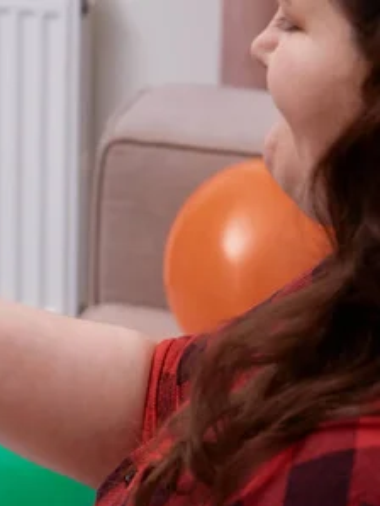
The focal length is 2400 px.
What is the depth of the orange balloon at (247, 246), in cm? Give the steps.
Edges: (176, 323), (324, 230)
Physical span ≈ 16.6 cm
Span in the image = √((324 − 176)² + (323 − 230)²) = 175 px
Depth = focal length × physical span / span in the image = 2400 × 16.6 / 175 = 227.7 cm
